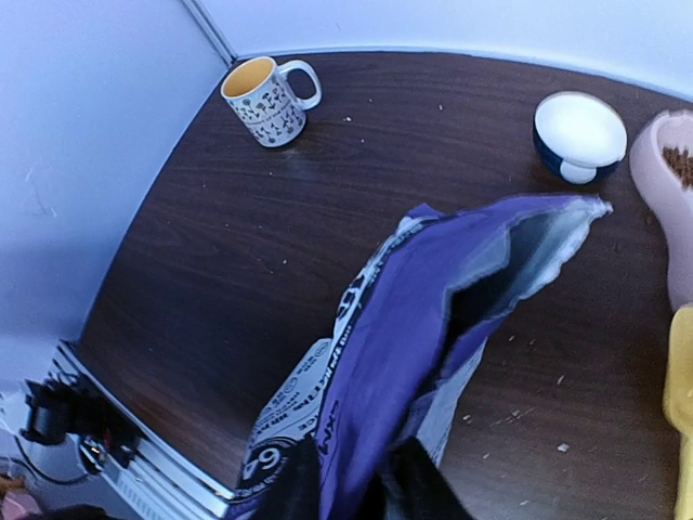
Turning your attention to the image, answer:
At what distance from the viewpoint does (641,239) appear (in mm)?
329

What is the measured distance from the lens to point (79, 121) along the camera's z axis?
19.67 inches

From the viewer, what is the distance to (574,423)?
0.937 ft

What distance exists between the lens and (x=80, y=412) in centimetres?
38.5

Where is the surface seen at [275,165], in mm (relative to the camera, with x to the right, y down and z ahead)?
(-115, -138, 533)

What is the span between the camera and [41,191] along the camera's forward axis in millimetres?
466

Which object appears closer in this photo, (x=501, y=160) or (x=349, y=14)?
(x=501, y=160)

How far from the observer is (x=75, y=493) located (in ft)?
1.33

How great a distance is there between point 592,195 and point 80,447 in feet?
2.76

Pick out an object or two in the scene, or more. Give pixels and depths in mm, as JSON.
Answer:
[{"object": "small bowl", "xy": [579, 132], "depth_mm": 371}, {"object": "pink bowl", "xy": [652, 195], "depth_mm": 327}]

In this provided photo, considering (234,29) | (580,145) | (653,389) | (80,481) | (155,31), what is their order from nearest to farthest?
(653,389), (580,145), (80,481), (155,31), (234,29)

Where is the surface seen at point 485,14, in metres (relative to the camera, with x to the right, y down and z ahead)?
(0.208, -0.378, 0.460)

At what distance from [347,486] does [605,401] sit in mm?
343

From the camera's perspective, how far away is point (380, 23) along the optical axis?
0.55m

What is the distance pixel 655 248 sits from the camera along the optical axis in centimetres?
31.9

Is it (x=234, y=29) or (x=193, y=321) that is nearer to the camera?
(x=193, y=321)

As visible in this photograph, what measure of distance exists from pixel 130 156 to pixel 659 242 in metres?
0.86

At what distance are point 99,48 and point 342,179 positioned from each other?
0.53m
